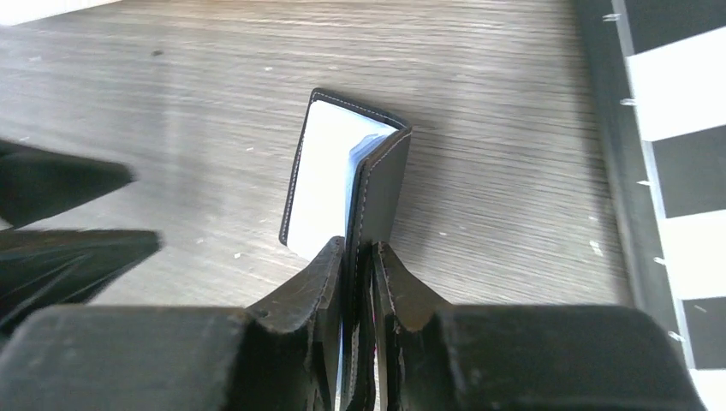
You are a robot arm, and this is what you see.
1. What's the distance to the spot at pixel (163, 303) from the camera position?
305 millimetres.
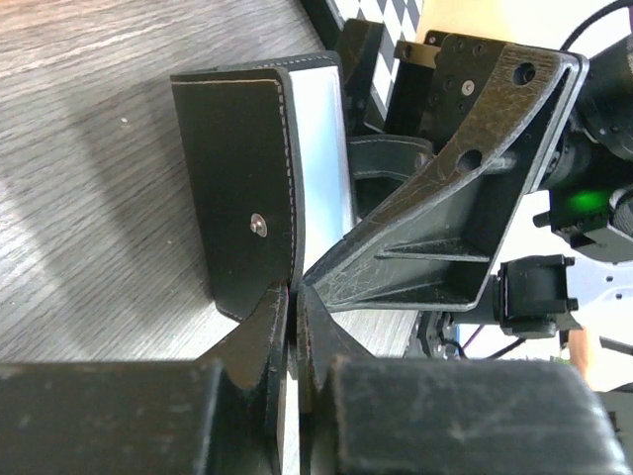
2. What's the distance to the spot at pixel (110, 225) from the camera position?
158 millimetres.
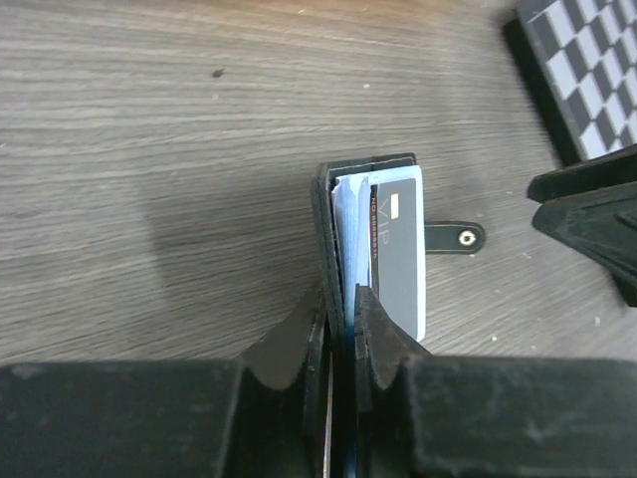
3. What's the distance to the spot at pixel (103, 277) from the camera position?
168 millimetres.
